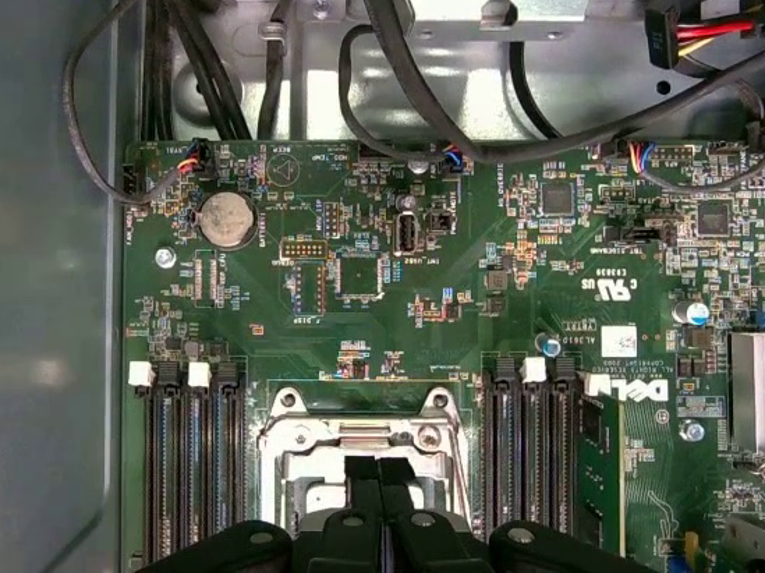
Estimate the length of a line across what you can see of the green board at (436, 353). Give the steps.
True size ~ 22.5 cm
Edges: (124, 342), (728, 364)
Apparent size = sqrt((728 - 124)**2 + (364 - 342)**2) = 604 px
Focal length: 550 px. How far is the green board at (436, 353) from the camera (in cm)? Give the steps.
Distance from the camera = focal length * true size / apparent size = 550 * 22.5 / 604 = 20.5 cm
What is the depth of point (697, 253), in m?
0.20
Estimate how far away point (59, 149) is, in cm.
16.7
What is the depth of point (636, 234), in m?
0.20
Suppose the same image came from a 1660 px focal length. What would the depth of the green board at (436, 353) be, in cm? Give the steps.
Distance from the camera = focal length * true size / apparent size = 1660 * 22.5 / 604 = 61.8 cm
